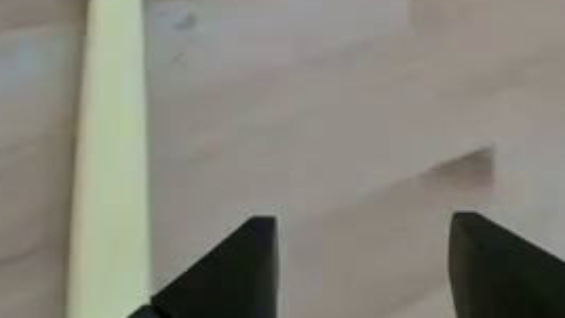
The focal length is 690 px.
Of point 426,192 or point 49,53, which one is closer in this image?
point 49,53

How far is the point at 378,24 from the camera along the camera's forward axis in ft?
0.61

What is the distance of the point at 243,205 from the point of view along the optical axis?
0.18 metres

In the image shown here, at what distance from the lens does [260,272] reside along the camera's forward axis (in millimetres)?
87

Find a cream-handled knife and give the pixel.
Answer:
[110, 91]

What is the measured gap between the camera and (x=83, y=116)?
0.15 metres

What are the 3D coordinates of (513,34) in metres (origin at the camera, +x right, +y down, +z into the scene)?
(0.073, -0.039, 0.212)

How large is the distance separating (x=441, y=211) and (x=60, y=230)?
0.398 feet

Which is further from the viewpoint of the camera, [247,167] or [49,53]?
[247,167]

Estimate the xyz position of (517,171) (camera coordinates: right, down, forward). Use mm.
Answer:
(81, 4, 235)

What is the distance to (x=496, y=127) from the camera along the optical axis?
0.729 ft

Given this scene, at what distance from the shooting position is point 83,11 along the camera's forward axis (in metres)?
0.14

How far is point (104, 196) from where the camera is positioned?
0.524 ft

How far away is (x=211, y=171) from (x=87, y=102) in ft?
0.12

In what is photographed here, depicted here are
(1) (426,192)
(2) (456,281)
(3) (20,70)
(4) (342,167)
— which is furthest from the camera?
(1) (426,192)

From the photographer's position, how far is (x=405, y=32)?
0.19 metres

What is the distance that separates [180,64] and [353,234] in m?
0.08

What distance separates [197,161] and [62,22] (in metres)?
0.05
